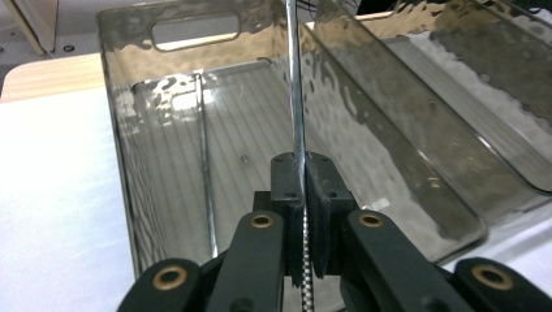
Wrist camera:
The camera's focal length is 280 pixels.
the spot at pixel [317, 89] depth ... 23.9 cm
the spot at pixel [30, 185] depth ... 20.5 cm
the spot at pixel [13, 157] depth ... 21.7 cm
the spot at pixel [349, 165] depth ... 22.4 cm
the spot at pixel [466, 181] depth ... 18.2 cm
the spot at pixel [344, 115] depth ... 21.3 cm
